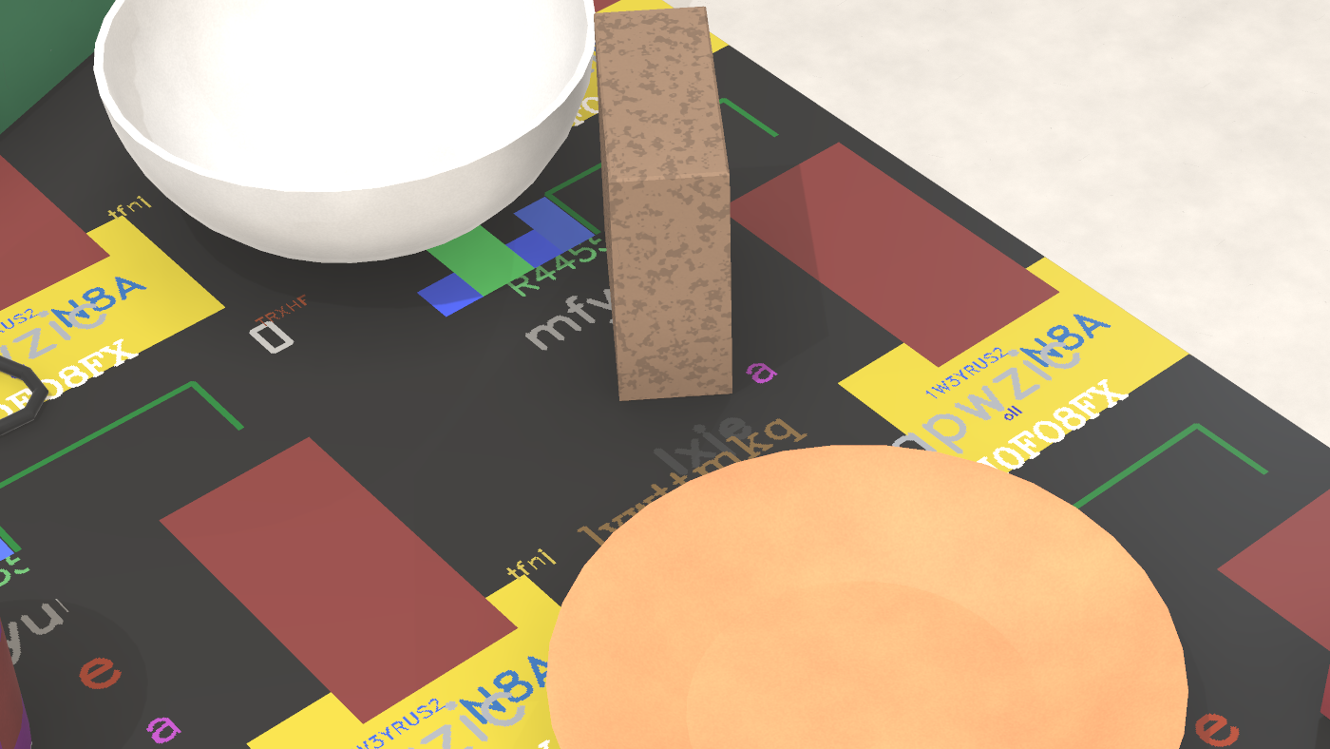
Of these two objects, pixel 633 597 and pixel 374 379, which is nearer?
pixel 633 597

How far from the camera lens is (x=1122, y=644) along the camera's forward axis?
77.1 centimetres

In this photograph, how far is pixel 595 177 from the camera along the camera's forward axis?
0.954 metres

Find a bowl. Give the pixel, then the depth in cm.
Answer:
(344, 113), 97.6 cm

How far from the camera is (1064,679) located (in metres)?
0.774

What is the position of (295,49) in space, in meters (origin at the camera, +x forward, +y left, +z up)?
(0.981, 0.129, 0.113)

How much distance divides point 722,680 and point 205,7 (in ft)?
1.076

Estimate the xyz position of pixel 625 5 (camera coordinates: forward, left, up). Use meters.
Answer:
(1.028, 0.014, 0.135)

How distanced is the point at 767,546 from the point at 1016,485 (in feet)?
0.242

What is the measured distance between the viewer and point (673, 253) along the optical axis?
832 millimetres

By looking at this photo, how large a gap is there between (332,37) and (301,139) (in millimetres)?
41

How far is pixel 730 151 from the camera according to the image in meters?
0.963

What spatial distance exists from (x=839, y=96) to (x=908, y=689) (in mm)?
1770

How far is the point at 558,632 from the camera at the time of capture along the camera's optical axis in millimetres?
772

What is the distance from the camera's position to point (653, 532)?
0.802 metres

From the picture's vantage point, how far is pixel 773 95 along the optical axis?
38.81 inches

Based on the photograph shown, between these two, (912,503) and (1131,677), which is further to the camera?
(912,503)

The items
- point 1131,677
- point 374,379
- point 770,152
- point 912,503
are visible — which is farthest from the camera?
point 770,152
